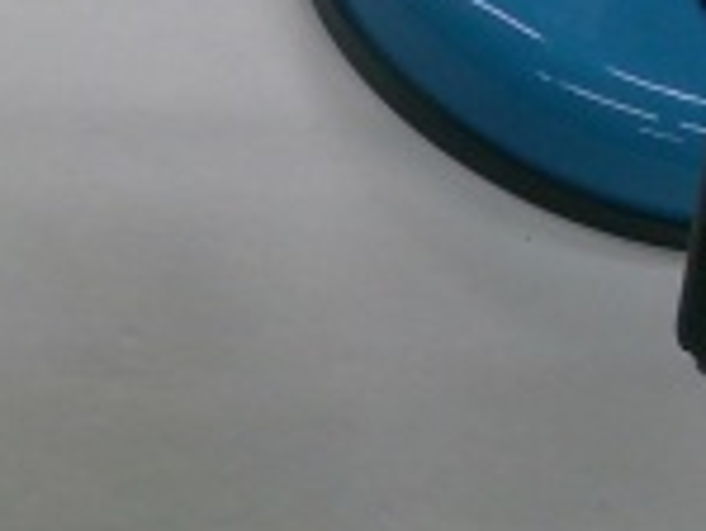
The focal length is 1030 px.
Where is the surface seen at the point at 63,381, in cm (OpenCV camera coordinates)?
(-4.1, 1.7, 14.5)

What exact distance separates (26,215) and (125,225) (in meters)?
0.016

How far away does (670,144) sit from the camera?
0.178m

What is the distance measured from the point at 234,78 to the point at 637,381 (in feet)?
0.277

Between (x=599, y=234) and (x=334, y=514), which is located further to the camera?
(x=599, y=234)

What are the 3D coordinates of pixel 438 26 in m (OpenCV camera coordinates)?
(0.014, -0.042, 0.181)

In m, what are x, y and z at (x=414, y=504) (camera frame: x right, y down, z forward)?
(0.008, 0.033, 0.150)

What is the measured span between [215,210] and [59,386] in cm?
4.0

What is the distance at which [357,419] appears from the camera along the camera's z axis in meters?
0.154

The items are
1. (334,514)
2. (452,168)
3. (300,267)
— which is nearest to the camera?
(334,514)

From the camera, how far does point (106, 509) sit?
0.137 m

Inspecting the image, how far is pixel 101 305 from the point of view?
15.3 centimetres

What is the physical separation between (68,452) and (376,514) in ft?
0.142

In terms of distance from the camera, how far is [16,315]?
0.148m

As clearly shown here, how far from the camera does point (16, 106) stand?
16.9 centimetres

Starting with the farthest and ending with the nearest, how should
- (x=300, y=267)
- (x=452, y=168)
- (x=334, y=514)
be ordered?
(x=452, y=168) > (x=300, y=267) > (x=334, y=514)

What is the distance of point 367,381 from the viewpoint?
0.520ft

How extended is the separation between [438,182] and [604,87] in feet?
0.103

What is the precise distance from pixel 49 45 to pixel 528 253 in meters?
0.091

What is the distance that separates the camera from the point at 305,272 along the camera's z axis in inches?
6.54

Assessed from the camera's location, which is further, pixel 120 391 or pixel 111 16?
pixel 111 16

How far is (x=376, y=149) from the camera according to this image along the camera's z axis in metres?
0.185

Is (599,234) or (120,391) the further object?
(599,234)
